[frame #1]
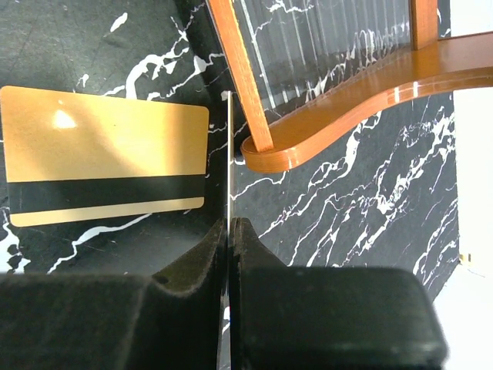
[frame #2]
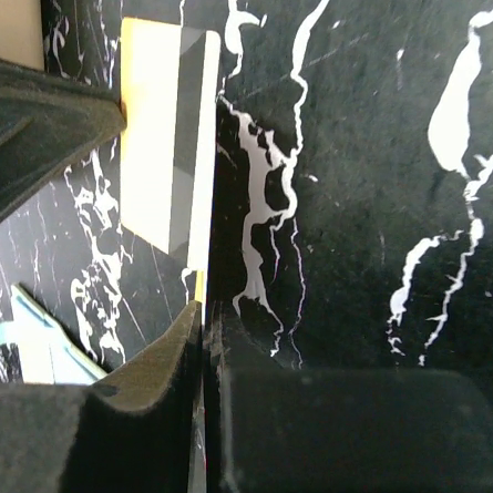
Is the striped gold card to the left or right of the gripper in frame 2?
left

